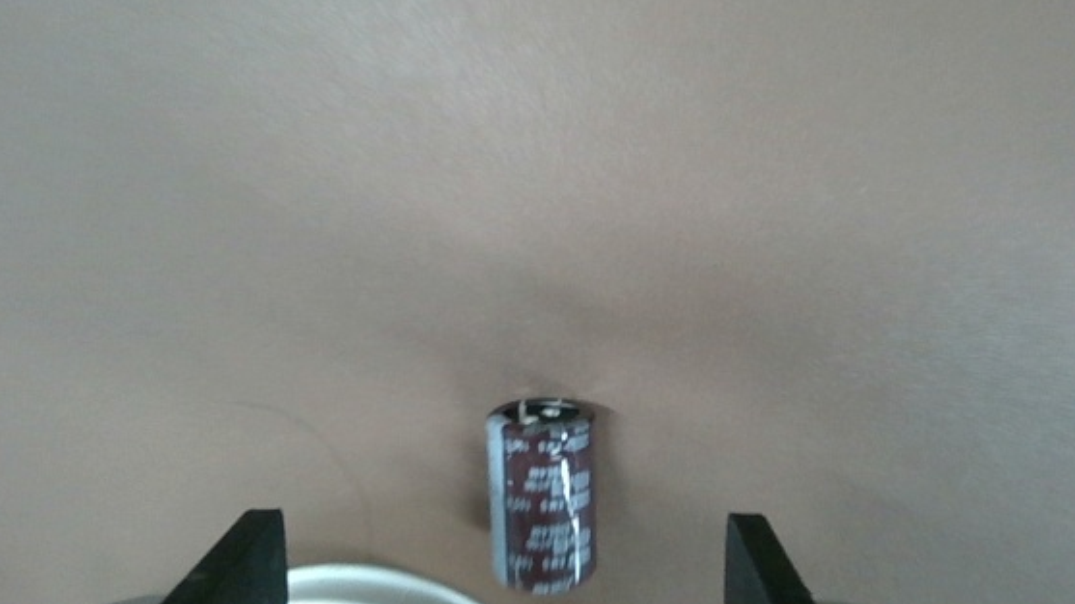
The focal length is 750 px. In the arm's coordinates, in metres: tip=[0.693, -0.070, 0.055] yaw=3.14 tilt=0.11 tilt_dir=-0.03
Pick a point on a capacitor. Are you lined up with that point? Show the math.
Capacitor: pixel (541, 500)
Going straight down, the gripper lands at: (527, 494)
Gap right in the picture ~ 0.004 m
Gap up in the picture ~ -0.001 m
Picture right, in the arm's axes = (cos(yaw), sin(yaw)) = (cos(3.14), sin(3.14)) = (-1.000, 0.002)
Picture up, in the arm's axes = (-sin(yaw), cos(yaw)) = (-0.002, -1.000)
Move = gap right * picture right + gap up * picture up = 0.004 * (-1.000, 0.002) + (-0.001) * (-0.002, -1.000) = (-0.004, 0.001) m
Goal = tip + move = (0.693, -0.070) + (-0.004, 0.001) = (0.689, -0.069) m
Distance to move = sqrt((-0.004)**2 + 0.001**2) = 0.004 m
Lined up (within 0.02 m)? 0.004 < 0.02, so yes
